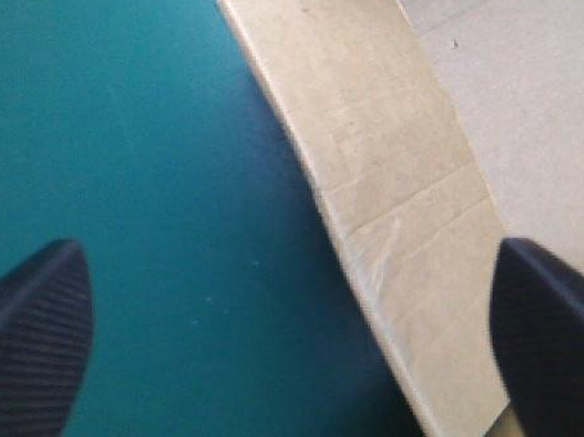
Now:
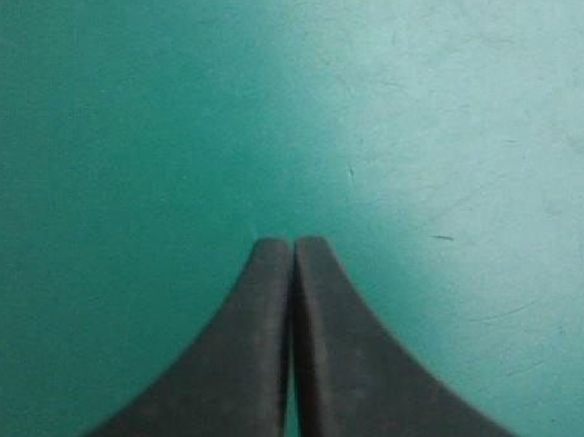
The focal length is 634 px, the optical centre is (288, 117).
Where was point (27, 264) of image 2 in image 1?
out of view
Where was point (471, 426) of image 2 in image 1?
on the gripper
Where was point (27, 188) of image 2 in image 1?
out of view
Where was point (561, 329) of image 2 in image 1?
out of view
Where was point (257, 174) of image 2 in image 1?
out of view
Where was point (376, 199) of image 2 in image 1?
out of view
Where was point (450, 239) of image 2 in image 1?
out of view
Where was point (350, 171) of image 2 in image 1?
out of view
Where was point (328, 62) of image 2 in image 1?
out of view
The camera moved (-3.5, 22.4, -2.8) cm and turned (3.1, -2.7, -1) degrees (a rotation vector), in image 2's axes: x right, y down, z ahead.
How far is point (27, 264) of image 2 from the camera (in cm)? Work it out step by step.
Same point in image 1: out of view, so can't triangulate
Estimated depth: about 31.9 cm
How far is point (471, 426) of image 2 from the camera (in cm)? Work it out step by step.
Same point in image 1: it moves with the camera, so can't triangulate
Estimated depth: about 6.3 cm
